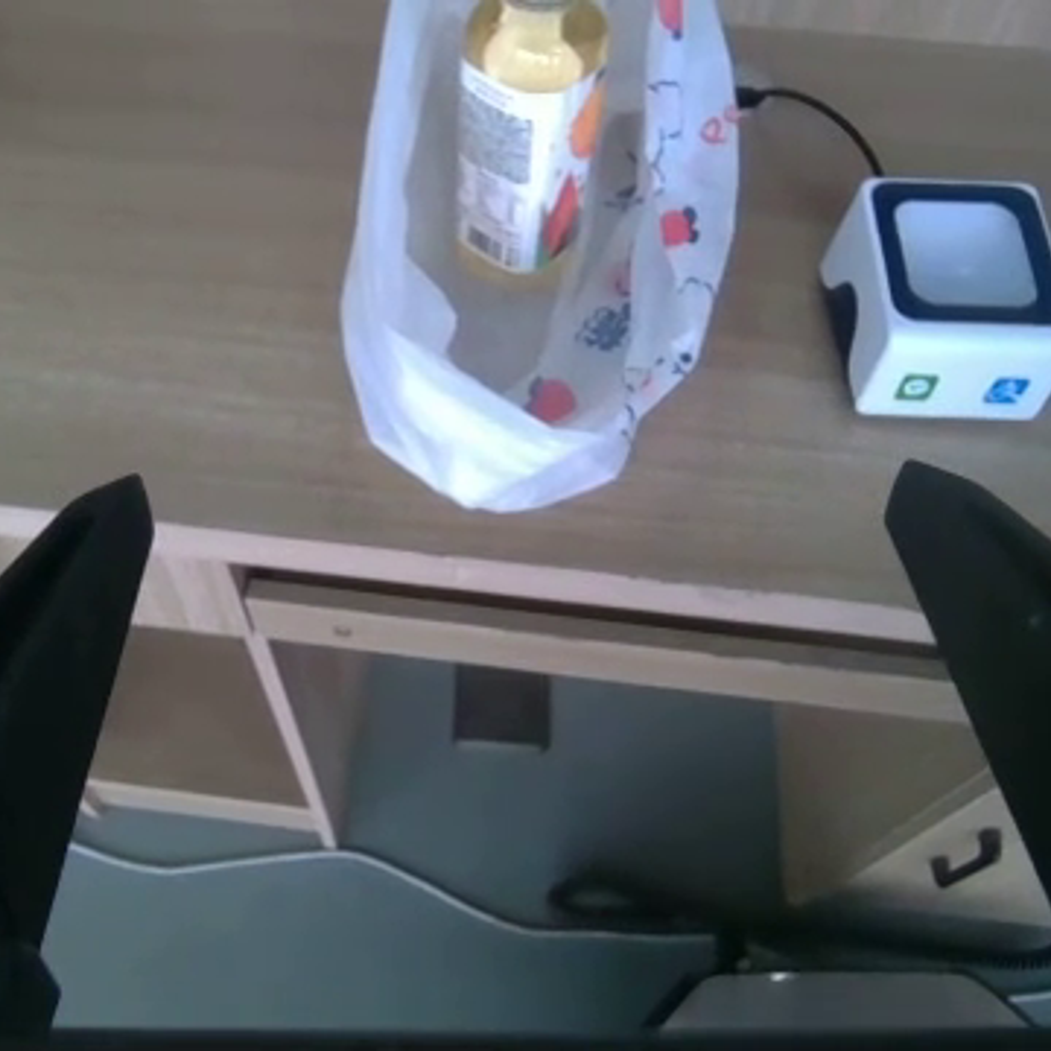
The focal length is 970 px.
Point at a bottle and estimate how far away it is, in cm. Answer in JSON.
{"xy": [532, 83], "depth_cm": 44.6}
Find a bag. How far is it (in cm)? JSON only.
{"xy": [494, 407], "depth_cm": 38.9}
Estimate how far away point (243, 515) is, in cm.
46.4
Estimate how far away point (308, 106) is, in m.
0.647
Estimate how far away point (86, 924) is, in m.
1.050
